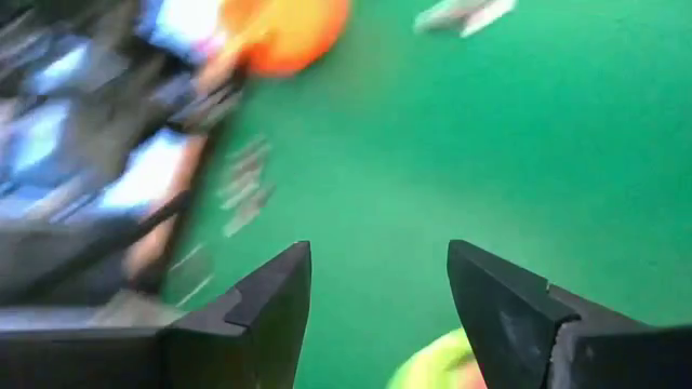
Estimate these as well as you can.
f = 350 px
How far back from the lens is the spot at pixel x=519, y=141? Approx. 34.0 cm
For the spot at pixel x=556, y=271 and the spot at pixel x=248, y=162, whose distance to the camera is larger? The spot at pixel x=248, y=162
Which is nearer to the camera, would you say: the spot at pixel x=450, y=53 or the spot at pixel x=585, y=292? The spot at pixel x=585, y=292
